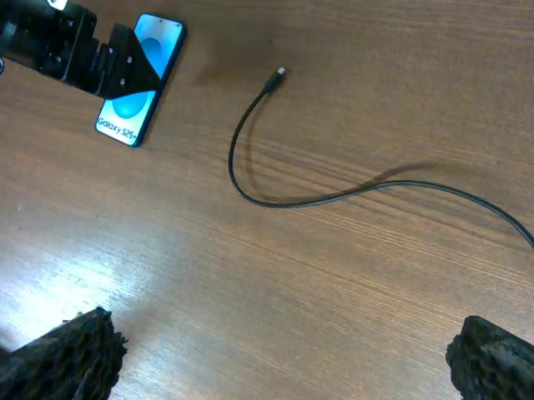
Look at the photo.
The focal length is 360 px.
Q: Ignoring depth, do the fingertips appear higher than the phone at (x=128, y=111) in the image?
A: no
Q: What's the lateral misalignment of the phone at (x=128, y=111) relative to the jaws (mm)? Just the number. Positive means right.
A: -196
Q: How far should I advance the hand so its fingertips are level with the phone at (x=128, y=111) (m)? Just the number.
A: 0.363
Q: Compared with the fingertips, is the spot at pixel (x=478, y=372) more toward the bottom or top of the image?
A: bottom
